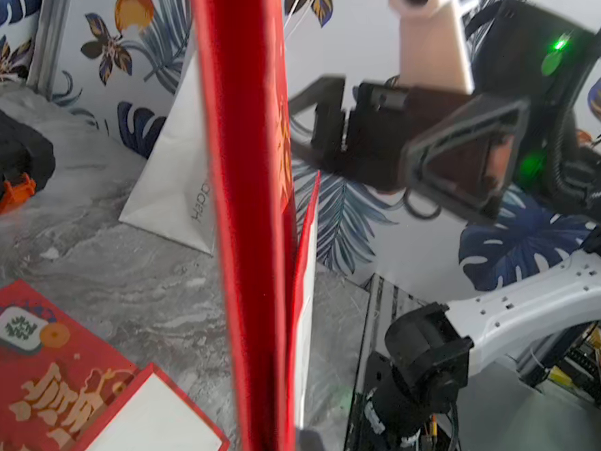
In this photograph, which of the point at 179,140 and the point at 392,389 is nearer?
the point at 392,389

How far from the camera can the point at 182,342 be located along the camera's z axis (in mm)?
528

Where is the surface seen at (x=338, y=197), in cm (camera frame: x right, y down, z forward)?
(6.5, -4.9, 81.1)

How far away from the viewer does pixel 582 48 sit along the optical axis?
0.314m

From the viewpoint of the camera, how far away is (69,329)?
0.458 meters

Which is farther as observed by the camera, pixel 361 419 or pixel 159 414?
pixel 361 419

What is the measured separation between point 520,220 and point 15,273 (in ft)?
2.338

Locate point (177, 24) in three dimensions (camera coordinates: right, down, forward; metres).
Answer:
(-0.217, -0.331, 0.781)

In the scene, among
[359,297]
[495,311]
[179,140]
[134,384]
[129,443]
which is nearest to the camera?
[129,443]

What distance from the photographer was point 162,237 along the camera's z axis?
2.172 ft

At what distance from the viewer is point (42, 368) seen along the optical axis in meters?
0.418

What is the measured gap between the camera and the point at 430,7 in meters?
0.271

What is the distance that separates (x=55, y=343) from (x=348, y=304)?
431 mm

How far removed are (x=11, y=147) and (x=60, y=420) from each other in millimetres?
316

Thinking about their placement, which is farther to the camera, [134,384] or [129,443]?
[134,384]

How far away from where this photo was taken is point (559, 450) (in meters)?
0.692

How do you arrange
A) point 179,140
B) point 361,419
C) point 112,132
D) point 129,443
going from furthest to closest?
point 112,132 > point 179,140 > point 361,419 > point 129,443

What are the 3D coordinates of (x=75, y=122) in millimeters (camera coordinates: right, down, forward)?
(-404, -175, 804)

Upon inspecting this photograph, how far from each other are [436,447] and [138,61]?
2.455 feet

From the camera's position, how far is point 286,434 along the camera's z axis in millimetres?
70

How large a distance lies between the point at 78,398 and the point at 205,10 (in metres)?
0.438

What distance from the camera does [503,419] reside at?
2.256 feet
